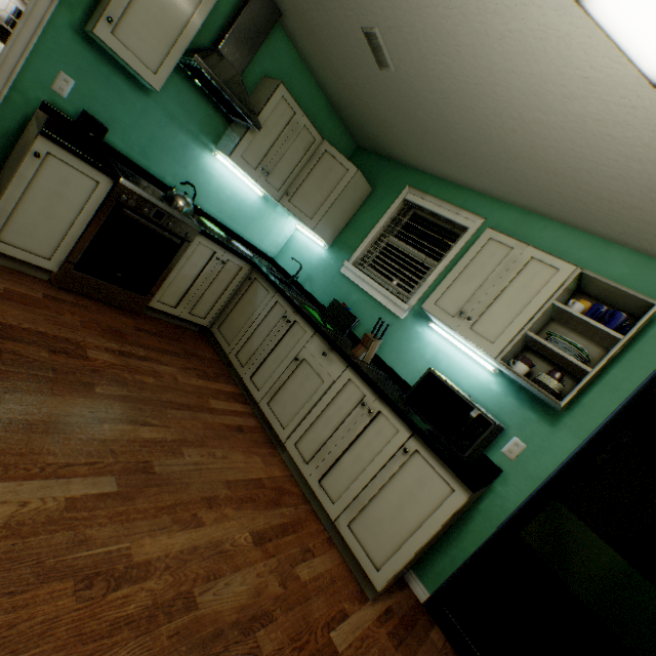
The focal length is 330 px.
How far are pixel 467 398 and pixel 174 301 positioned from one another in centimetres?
239

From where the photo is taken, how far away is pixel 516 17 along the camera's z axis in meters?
1.33

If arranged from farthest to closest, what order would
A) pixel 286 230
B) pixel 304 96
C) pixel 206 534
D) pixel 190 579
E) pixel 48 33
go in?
pixel 286 230 → pixel 304 96 → pixel 48 33 → pixel 206 534 → pixel 190 579

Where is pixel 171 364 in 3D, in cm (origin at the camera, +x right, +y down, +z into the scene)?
(-115, 27, 241)

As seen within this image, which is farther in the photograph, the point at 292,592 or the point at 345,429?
the point at 345,429

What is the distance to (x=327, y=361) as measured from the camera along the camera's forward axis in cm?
231

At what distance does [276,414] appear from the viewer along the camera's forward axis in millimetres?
2426

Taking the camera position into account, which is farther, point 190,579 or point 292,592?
point 292,592

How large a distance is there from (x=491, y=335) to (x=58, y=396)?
2334 mm

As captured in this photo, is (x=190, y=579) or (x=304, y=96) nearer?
(x=190, y=579)

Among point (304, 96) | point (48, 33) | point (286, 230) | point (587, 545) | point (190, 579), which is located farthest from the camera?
point (587, 545)

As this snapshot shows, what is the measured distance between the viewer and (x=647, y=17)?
48cm

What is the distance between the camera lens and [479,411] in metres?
1.83

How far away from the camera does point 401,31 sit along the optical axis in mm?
1794

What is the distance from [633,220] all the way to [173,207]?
9.51 ft

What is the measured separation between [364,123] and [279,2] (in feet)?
3.48

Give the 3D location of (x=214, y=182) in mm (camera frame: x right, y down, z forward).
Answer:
(-1025, -1313, 2969)

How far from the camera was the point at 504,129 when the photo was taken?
1.89m

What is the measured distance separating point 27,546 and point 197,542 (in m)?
0.59

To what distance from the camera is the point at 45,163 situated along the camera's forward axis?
1857 millimetres

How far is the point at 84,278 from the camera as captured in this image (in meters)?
2.26

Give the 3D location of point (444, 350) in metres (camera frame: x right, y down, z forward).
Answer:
(0.87, 0.16, 2.45)

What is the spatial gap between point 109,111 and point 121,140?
187 millimetres
